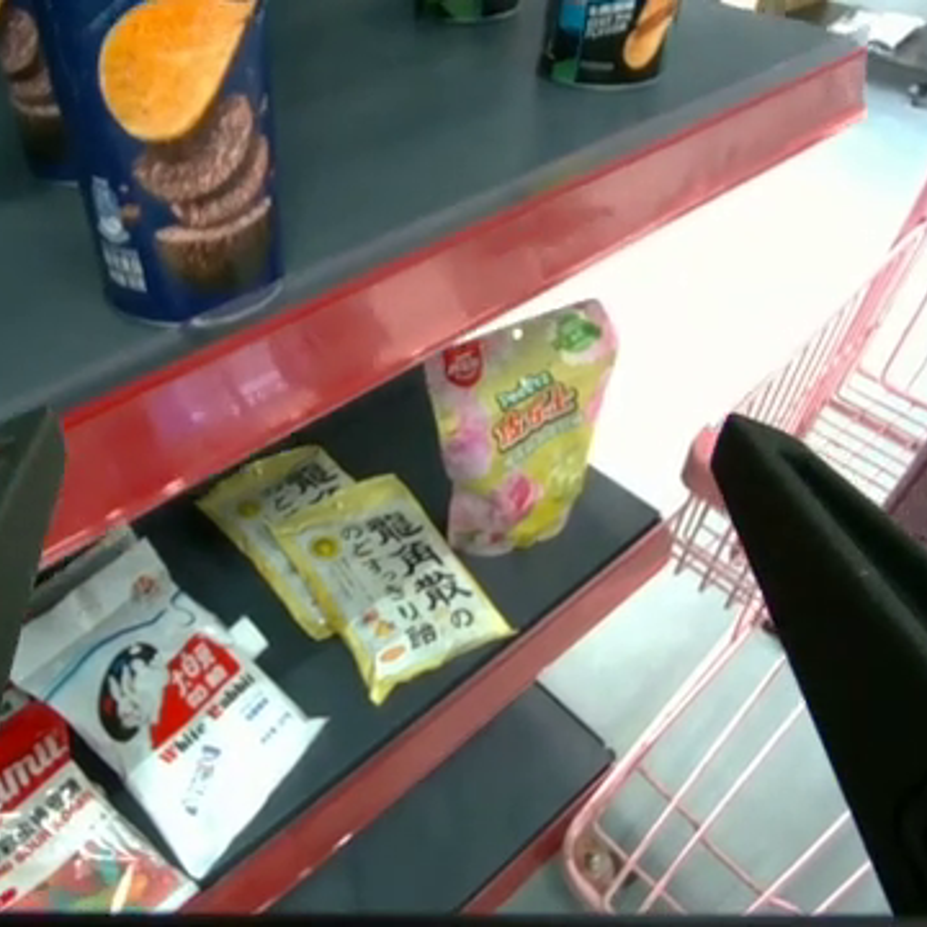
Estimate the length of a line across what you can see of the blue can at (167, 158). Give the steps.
Physical size ≈ 5.9 cm
Opposite edges: (83, 165), (273, 150)
Apparent size = √((273 - 83)² + (165 - 150)²) = 191 px
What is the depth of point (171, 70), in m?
0.24
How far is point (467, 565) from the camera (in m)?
0.74
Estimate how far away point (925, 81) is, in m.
2.66
